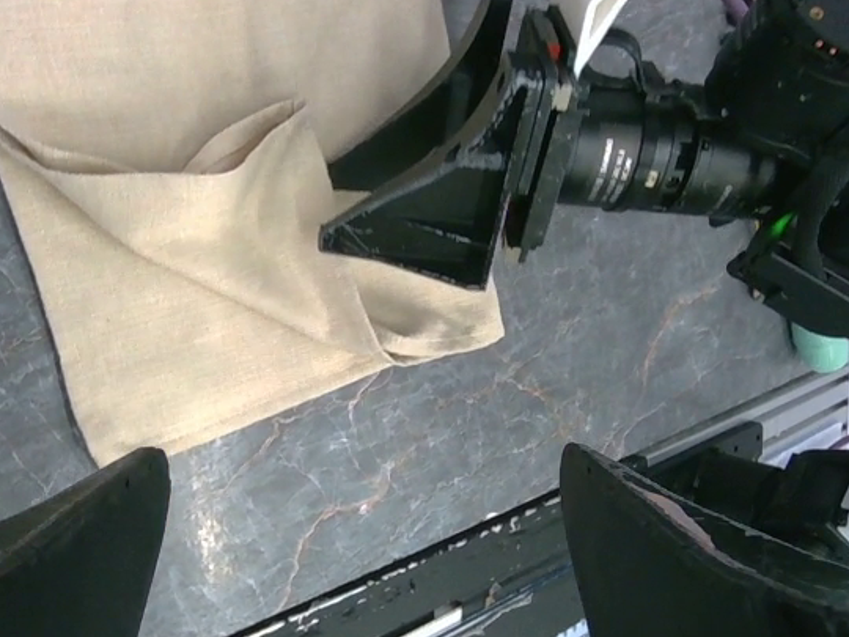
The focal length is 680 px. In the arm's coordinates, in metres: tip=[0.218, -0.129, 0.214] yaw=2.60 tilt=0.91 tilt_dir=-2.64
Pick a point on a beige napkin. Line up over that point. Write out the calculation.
Beige napkin: pixel (170, 99)
Going straight down, the gripper lands at: (126, 362)
Gap right in the image ≈ 0.025 m
Gap up in the image ≈ 0.121 m
Image right, in the arm's axes = (cos(yaw), sin(yaw)) = (cos(2.60), sin(2.60)) = (-0.857, 0.516)
Image up, in the arm's axes = (-sin(yaw), cos(yaw)) = (-0.516, -0.857)
Move = gap right × image right + gap up × image up = 0.025 × (-0.857, 0.516) + 0.121 × (-0.516, -0.857) = (-0.084, -0.091) m
Target = tip + move = (0.218, -0.129) + (-0.084, -0.091) = (0.134, -0.220) m
Length of the move = √((-0.084)² + (-0.091)²) = 0.124 m
Lined up to begin with (within 0.02 m)? 0.124 ≥ 0.02, so no
